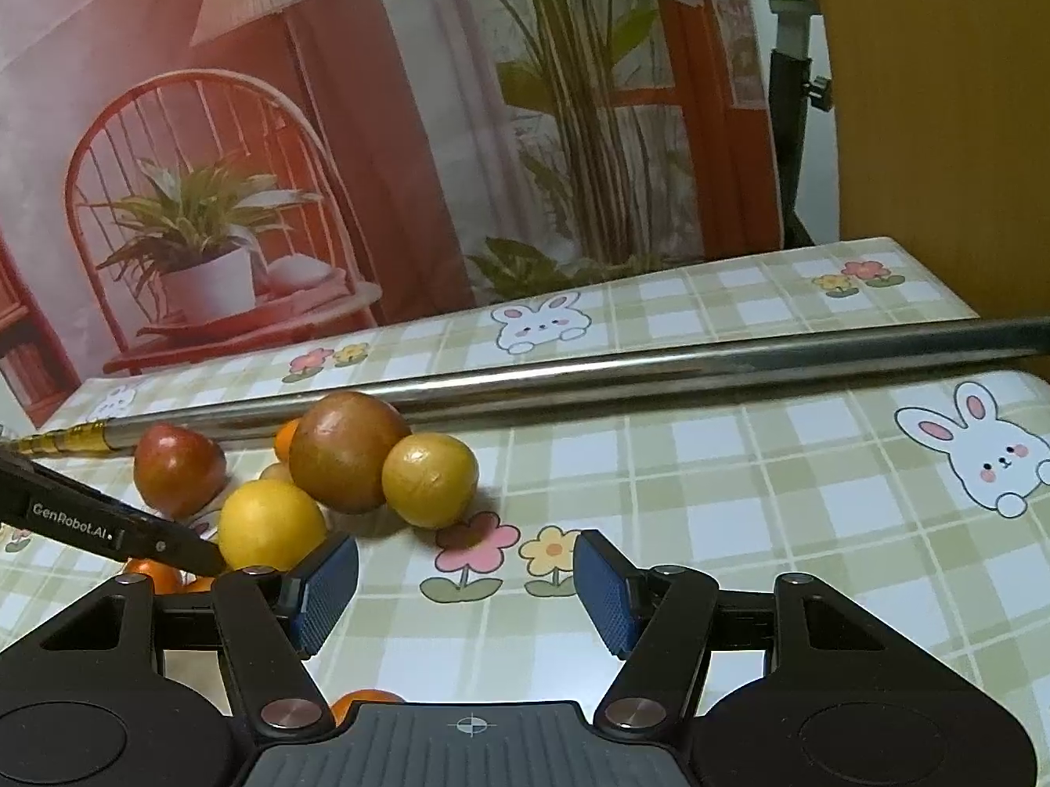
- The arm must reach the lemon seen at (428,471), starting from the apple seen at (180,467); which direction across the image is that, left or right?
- Right.
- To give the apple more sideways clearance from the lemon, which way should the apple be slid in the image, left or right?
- Left.
